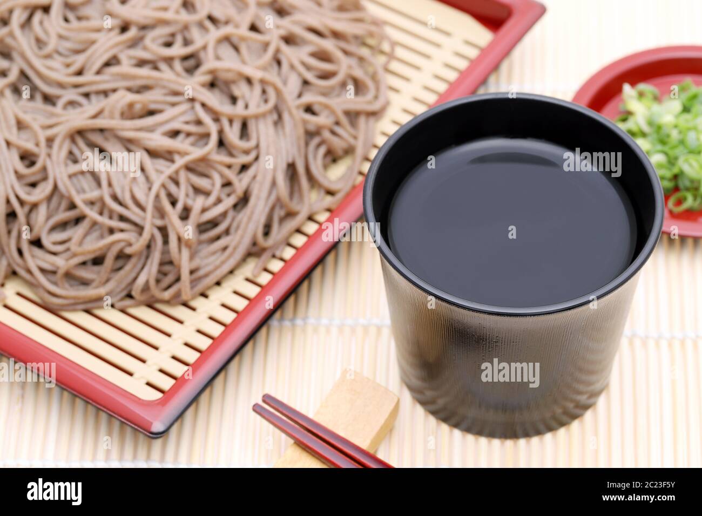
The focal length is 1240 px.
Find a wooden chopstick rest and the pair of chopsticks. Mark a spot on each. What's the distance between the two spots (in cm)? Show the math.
Wooden chopstick rest: pixel (350, 417), depth ≈ 37.0 cm
Pair of chopsticks: pixel (317, 437), depth ≈ 36.0 cm
Gap in the image plane ≈ 1.1 cm
Depth gap = 37.0 − 36.0 = 1.0 cm
Total distance = √(gap in the image plane² + depth gap²) = √(1.1² + 1.0²) = 1.5 cm
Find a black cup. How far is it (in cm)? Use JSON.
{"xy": [498, 329], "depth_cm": 31.4}
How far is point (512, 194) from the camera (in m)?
0.34
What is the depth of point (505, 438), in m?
0.38
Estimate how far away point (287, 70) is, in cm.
44.0
